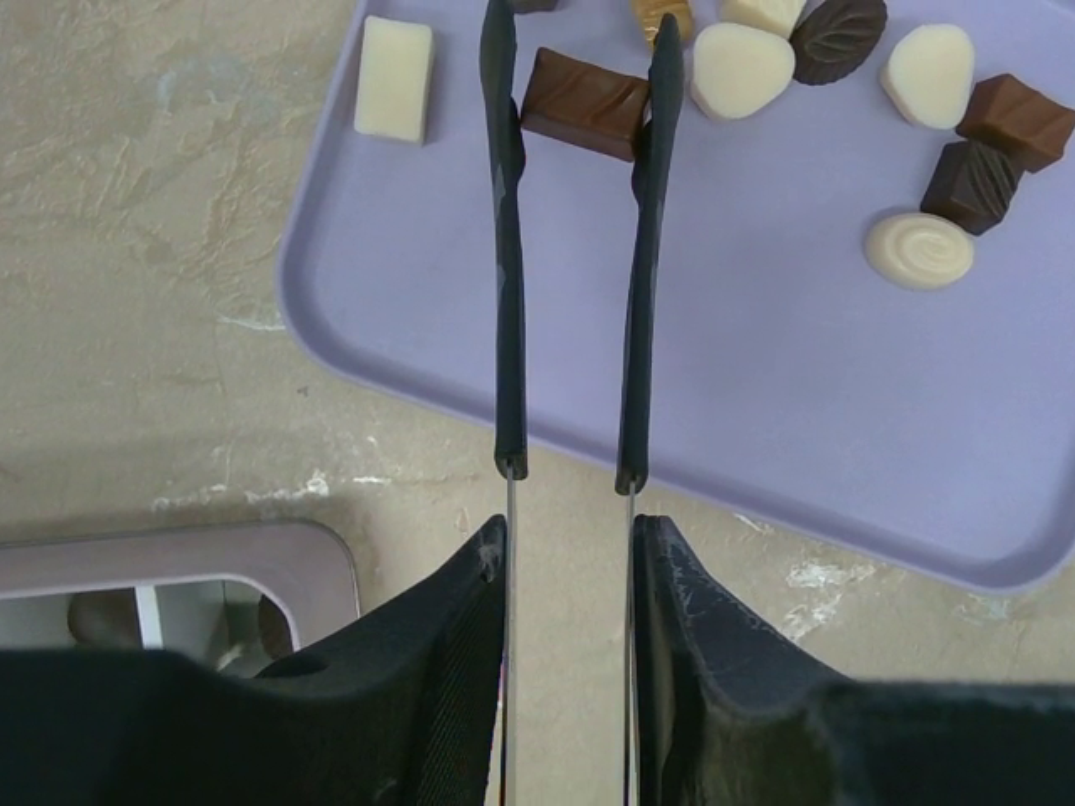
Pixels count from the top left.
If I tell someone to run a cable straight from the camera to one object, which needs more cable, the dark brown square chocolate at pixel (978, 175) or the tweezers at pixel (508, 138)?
The dark brown square chocolate.
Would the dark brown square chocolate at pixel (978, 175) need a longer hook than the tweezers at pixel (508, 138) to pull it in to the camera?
Yes.
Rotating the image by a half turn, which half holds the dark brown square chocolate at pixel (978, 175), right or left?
Left.
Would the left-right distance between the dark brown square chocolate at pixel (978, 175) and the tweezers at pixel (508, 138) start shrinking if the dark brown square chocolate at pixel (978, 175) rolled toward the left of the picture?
Yes.
